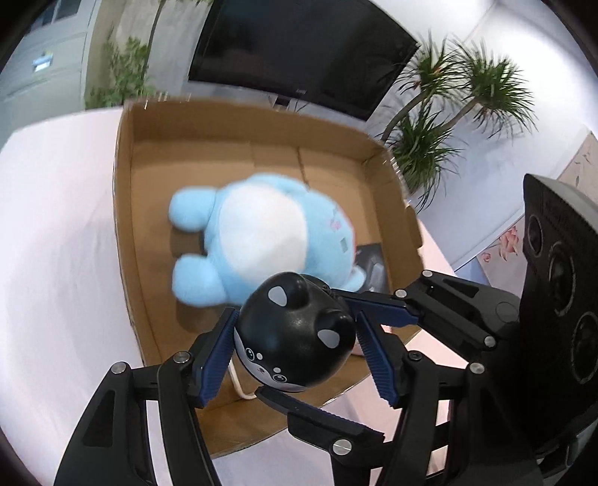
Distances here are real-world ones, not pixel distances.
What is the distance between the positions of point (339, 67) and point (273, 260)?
111.5cm

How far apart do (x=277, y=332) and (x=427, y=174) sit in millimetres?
1561

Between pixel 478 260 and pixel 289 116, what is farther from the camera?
pixel 478 260

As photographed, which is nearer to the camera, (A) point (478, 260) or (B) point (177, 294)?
(B) point (177, 294)

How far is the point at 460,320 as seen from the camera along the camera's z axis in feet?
0.307

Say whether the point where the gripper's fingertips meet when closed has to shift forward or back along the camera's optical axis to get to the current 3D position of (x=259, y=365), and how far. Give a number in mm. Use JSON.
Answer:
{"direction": "back", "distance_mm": 45}

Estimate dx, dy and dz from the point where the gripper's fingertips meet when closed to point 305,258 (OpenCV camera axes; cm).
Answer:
(0.6, -2.8, 7.6)

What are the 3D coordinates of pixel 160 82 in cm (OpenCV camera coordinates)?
(-63.6, -77.9, 70.1)

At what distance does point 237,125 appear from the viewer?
0.799 feet

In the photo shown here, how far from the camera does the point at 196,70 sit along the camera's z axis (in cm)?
60.9

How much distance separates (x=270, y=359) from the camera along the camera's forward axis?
0.082 metres

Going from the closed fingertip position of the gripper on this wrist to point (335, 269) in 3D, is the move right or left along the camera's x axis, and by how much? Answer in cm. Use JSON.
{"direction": "right", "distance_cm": 3.7}

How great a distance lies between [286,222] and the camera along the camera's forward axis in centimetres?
19.7

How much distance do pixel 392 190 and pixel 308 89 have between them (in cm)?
84.6

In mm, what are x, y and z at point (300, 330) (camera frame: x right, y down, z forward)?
(1, 30, 82)

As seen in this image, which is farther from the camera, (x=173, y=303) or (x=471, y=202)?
(x=471, y=202)

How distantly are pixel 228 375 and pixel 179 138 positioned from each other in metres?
0.278

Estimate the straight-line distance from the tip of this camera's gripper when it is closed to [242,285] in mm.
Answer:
66

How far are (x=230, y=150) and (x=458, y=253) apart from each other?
1.914 metres

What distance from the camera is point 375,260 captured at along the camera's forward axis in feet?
1.078

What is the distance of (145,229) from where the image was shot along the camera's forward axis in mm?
194

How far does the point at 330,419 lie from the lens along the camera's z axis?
69mm

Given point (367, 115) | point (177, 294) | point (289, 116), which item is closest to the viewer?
point (177, 294)

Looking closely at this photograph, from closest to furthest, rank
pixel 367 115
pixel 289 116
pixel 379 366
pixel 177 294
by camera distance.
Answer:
pixel 379 366, pixel 177 294, pixel 289 116, pixel 367 115

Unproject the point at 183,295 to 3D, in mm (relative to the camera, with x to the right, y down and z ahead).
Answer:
(-92, 36, 166)

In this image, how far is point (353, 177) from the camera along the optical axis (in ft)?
1.345

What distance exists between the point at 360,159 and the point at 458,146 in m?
1.520
